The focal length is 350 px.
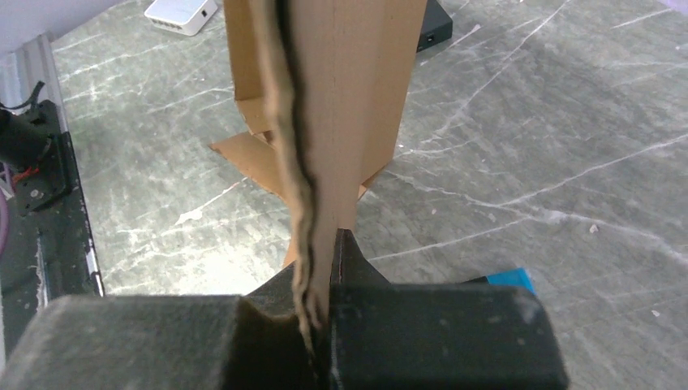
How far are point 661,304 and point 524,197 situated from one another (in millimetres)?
131

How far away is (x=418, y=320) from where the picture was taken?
3.2 centimetres

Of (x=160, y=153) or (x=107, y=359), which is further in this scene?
(x=160, y=153)

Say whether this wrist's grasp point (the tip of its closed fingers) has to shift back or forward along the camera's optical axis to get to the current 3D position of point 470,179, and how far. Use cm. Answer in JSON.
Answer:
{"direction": "forward", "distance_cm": 20.7}

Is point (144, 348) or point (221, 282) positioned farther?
point (221, 282)

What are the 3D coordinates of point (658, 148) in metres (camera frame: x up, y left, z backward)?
(0.043, -0.292, -0.329)

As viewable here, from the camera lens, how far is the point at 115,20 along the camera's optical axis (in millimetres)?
620

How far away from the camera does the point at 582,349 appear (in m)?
0.28

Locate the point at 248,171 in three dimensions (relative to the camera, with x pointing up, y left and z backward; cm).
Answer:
(2.6, 11.9, -41.1)

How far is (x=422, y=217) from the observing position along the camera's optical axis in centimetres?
35.0

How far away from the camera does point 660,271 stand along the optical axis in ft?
0.94

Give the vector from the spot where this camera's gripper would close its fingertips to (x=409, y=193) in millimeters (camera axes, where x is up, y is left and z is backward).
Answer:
(18, -66, -214)

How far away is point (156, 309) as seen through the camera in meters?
0.03

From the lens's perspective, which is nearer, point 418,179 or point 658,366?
point 658,366

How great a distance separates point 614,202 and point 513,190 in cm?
8.6

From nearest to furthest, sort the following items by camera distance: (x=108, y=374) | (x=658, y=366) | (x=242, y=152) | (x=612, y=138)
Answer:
(x=108, y=374)
(x=658, y=366)
(x=612, y=138)
(x=242, y=152)

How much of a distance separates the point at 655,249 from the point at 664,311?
0.05 metres

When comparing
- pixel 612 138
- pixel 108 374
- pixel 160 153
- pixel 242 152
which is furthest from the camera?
pixel 160 153

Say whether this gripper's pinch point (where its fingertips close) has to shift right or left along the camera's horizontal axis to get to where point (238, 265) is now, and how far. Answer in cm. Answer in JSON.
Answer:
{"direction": "left", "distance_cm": 11.3}

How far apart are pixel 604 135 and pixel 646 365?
8.12 inches

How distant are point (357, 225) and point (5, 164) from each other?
504 mm

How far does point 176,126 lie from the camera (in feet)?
1.56

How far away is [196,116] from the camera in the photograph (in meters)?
0.48

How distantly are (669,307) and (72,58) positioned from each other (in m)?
0.86

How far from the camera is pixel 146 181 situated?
446 mm

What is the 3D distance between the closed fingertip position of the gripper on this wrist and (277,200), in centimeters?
25.5

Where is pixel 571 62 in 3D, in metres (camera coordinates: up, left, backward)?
(0.145, -0.246, -0.388)
